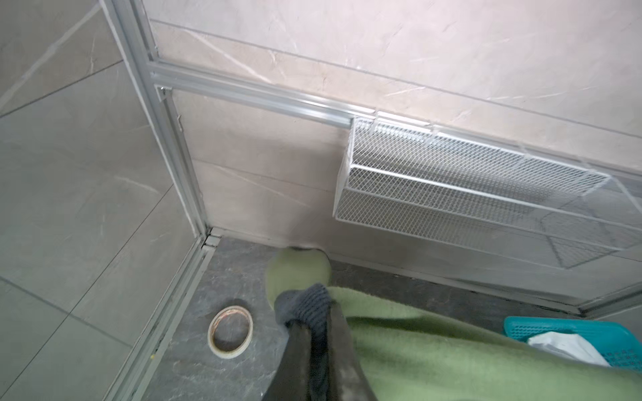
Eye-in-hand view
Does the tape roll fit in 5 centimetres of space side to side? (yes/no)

No.

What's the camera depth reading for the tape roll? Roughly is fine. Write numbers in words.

Fifty-two centimetres.

